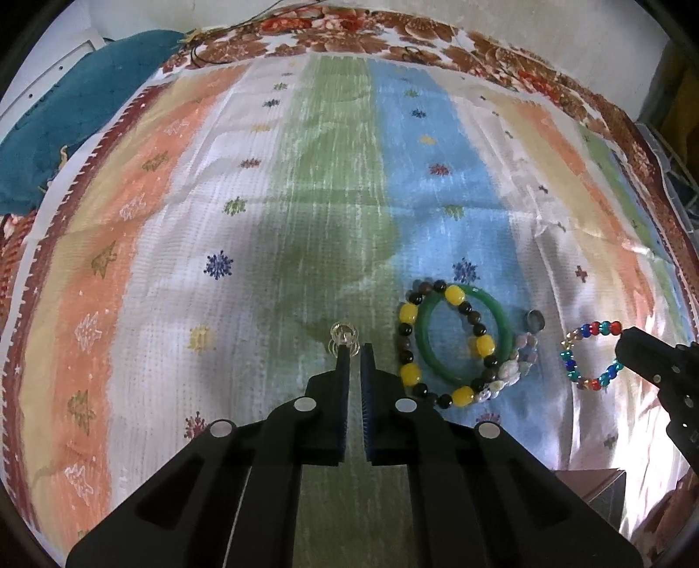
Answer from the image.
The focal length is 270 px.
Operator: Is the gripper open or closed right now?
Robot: The gripper is nearly closed, with only a narrow gap between its two fingertips.
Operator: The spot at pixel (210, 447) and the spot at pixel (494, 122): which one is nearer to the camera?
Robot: spot at pixel (210, 447)
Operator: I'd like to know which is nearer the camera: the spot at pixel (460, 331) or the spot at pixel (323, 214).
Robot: spot at pixel (460, 331)
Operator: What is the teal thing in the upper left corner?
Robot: It looks like a cushion or pillow.
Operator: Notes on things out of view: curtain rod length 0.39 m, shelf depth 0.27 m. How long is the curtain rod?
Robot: The curtain rod is 0.39 m long.
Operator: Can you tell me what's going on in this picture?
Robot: A black two-fingered gripper reaches over a striped cloth decorated with small snowflake and tree shapes. Several ring-shaped pieces of jewellery, including beaded bracelets and a green bangle, lie on the cloth. A brown floral fabric shows along the far edge, and there is a teal cushion at the upper left.
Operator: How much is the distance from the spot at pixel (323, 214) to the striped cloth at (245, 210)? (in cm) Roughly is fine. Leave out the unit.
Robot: 7
